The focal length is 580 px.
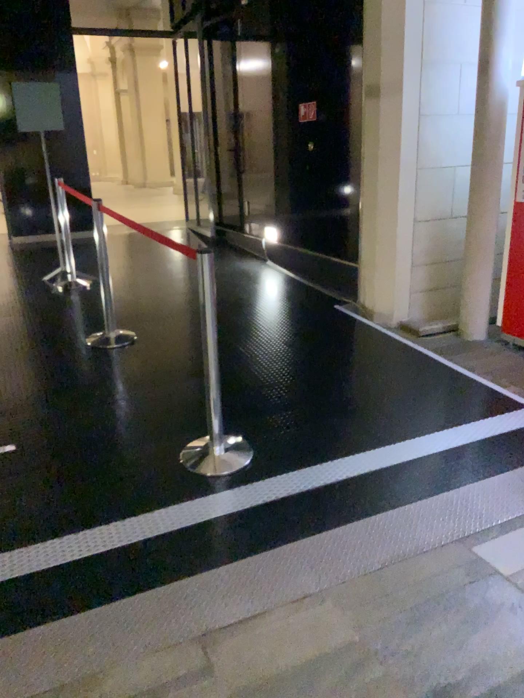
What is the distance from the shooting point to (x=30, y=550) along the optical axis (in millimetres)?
2186

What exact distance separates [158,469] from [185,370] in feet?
3.44

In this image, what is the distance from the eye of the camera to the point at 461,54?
4.44 m

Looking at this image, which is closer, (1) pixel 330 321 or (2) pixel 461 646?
(2) pixel 461 646

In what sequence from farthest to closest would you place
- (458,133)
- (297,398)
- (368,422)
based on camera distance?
(458,133) → (297,398) → (368,422)

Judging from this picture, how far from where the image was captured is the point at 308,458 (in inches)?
111

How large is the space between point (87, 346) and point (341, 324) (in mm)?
1900

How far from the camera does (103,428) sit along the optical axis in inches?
121

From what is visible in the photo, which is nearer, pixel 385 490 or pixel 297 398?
pixel 385 490

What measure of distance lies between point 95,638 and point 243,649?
47cm

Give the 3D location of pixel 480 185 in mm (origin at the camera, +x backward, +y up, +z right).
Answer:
(-4141, 1107, 1558)

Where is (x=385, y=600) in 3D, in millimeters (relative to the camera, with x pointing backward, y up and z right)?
(-1968, -873, 418)

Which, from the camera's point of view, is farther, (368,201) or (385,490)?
(368,201)

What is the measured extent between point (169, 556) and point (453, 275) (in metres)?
3.63

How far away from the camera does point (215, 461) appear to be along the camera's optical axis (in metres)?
2.77

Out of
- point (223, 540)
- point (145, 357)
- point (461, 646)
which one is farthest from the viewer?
point (145, 357)

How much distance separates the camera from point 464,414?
3.19 m

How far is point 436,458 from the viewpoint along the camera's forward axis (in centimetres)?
280

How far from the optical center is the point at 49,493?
254 centimetres

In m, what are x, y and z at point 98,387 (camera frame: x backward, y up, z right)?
(-3.51, -0.28, -0.98)

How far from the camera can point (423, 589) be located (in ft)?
6.59

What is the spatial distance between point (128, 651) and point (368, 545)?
0.95 metres

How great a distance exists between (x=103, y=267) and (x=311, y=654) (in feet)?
9.85
